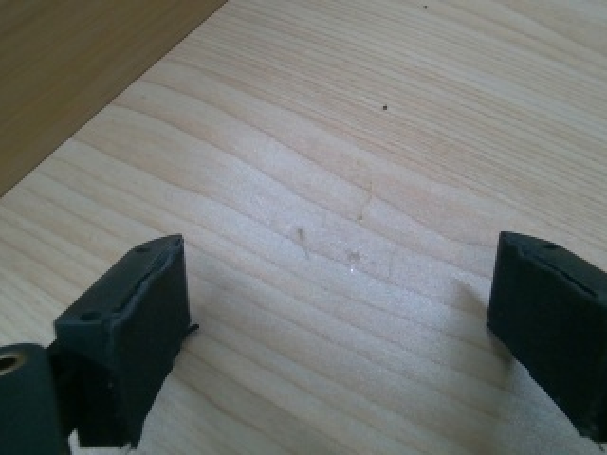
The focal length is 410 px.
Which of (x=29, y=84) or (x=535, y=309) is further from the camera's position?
(x=29, y=84)

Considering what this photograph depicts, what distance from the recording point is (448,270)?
11.0 centimetres

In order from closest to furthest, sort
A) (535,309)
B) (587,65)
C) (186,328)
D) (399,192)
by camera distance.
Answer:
(535,309), (186,328), (399,192), (587,65)

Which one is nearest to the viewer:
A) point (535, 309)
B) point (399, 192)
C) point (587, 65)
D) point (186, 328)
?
point (535, 309)

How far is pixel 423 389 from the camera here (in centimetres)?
9.5

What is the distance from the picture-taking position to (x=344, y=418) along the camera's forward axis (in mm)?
92

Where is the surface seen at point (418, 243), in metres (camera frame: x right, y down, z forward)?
(0.031, 0.004, 0.113)

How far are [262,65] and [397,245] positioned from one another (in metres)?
0.083

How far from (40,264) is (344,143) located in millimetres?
93

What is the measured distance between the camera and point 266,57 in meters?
0.150

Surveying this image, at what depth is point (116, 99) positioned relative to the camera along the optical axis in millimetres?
140

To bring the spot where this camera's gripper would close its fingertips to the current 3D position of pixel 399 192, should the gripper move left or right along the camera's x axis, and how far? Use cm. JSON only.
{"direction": "right", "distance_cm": 2.0}

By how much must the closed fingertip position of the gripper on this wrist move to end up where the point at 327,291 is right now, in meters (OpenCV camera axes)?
(-0.003, 0.010, -0.006)

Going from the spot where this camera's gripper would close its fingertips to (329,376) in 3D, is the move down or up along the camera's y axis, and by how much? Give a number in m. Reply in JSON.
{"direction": "down", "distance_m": 0.028}

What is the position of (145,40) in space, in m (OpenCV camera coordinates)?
(-0.054, -0.064, 0.141)

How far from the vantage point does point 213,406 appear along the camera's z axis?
0.306ft

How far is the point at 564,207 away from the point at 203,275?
0.104m

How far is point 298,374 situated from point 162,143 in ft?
0.271

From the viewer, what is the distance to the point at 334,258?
0.365 feet

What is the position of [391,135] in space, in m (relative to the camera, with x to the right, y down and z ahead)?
(0.028, -0.029, 0.132)

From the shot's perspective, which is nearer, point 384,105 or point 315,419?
point 315,419

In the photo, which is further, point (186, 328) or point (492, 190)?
point (492, 190)

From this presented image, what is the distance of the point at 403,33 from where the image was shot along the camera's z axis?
15.7 centimetres

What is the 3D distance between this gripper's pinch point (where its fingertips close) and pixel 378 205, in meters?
0.019

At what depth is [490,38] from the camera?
156mm

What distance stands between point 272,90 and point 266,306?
0.253 feet

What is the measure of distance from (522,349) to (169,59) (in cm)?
14.3
